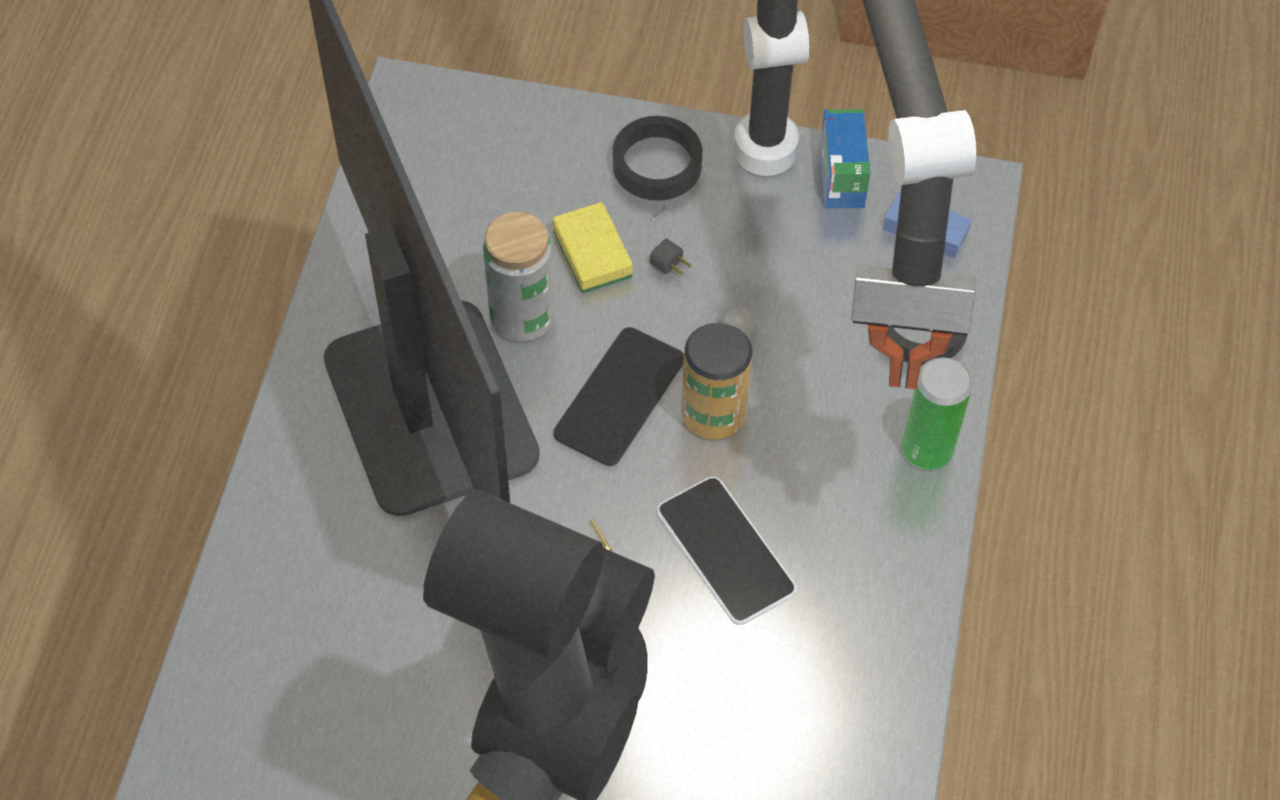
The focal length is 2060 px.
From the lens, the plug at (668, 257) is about 2.16 m away.
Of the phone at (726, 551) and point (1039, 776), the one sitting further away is point (1039, 776).
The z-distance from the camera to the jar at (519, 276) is 2.02 m.
